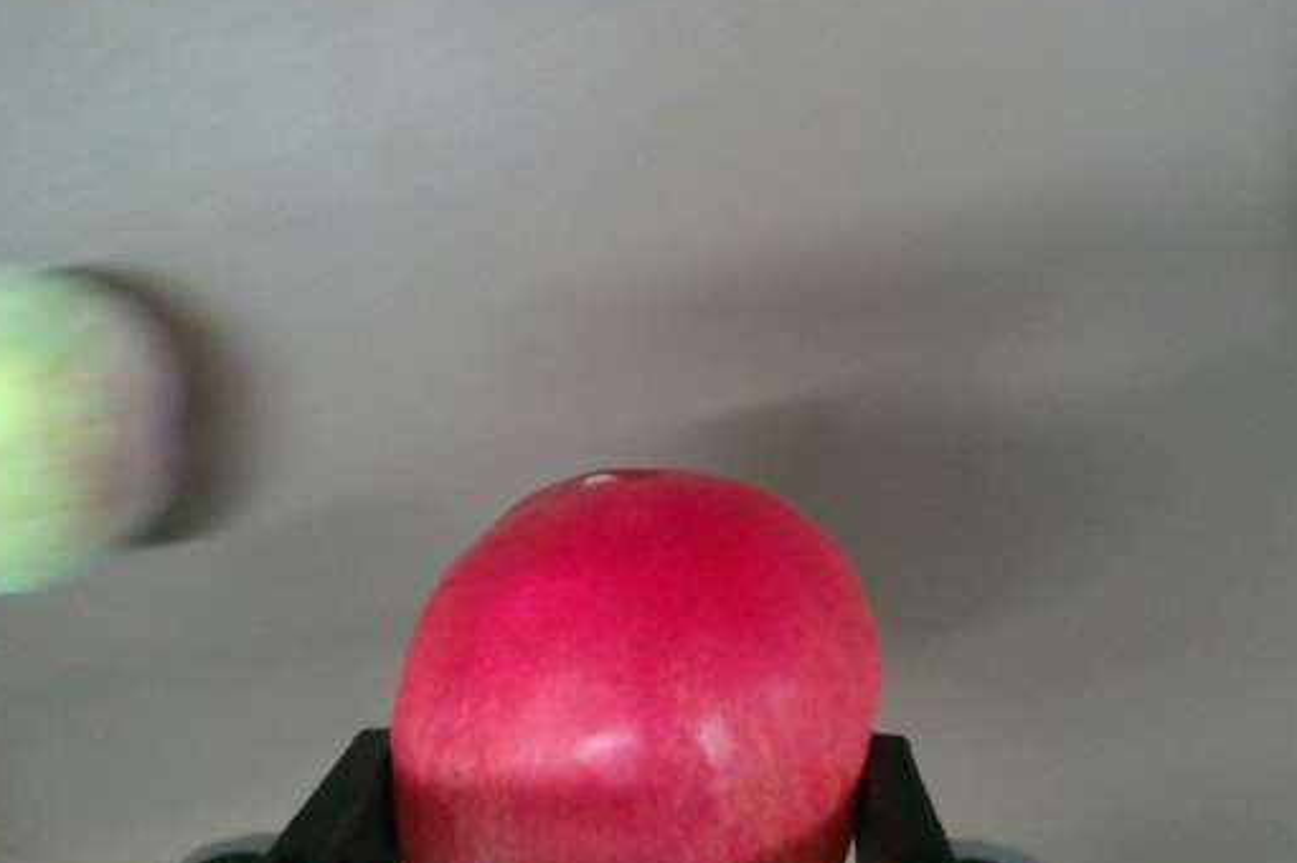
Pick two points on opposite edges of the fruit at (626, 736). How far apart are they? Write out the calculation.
Physical size ~ 6.6 cm
Edge pixels: (398, 688), (853, 784)
Size in the image = sqrt((853 - 398)**2 + (784 - 688)**2) = 465 px
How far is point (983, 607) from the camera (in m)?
0.295
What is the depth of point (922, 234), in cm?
27.0
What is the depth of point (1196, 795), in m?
0.313
